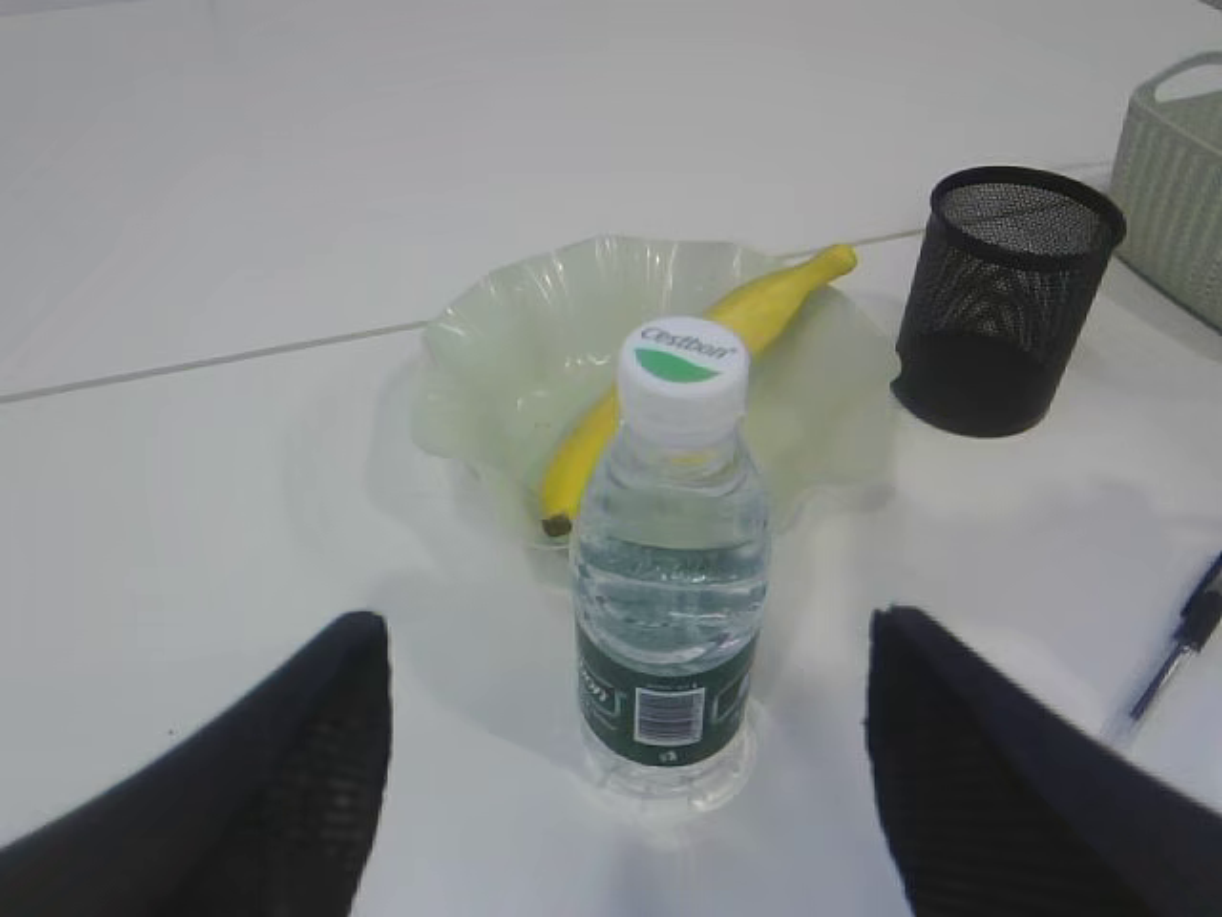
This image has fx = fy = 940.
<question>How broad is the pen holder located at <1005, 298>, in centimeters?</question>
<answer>7.7 cm</answer>
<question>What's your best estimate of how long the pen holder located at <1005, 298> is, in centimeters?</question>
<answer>13.0 cm</answer>
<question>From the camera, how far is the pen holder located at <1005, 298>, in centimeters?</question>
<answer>41.4 cm</answer>
